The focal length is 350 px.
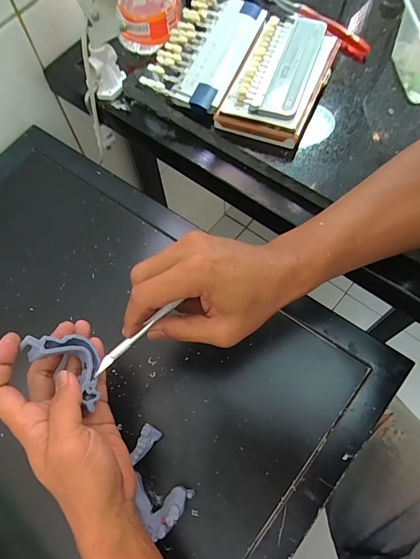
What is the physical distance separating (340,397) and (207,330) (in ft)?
0.592

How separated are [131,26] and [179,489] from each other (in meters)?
0.549

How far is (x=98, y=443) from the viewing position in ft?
0.791

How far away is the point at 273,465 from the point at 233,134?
362 millimetres

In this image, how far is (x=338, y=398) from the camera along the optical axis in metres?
0.361

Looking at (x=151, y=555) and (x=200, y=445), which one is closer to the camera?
(x=151, y=555)

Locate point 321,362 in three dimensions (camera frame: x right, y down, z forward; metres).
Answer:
(0.120, 0.095, 0.379)

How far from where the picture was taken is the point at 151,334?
302 millimetres

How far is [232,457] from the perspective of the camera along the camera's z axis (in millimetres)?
335

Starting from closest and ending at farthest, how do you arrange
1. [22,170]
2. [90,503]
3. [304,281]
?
1. [90,503]
2. [304,281]
3. [22,170]

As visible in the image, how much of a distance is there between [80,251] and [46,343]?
0.193 m

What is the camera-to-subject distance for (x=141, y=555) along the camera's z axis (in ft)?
0.788

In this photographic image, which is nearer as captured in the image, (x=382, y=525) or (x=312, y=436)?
(x=312, y=436)

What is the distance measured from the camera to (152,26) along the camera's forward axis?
50.5cm

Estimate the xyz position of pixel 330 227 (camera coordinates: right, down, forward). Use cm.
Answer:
(9.9, -3.9, 31.1)

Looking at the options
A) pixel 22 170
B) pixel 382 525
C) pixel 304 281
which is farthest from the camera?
pixel 22 170

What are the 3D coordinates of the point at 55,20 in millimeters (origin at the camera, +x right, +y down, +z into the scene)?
(-209, -337, 533)

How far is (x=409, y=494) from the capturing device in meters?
0.413

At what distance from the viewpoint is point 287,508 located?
1.009 feet

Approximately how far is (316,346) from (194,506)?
0.211m

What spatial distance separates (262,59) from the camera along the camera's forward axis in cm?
44.3

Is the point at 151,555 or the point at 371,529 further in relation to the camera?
the point at 371,529

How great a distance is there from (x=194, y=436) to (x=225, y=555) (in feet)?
0.369
